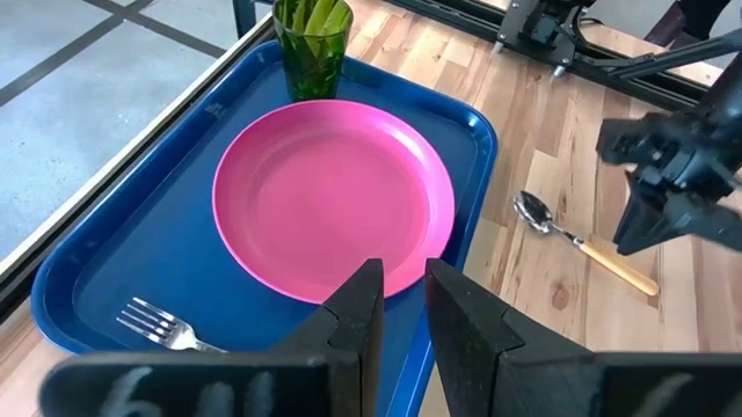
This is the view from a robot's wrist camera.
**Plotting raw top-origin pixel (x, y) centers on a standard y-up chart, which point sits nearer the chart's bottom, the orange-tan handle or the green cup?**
the green cup

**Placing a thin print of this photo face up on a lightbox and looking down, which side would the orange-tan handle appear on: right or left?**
right

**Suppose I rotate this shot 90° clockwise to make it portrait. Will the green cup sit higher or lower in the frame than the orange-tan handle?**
higher

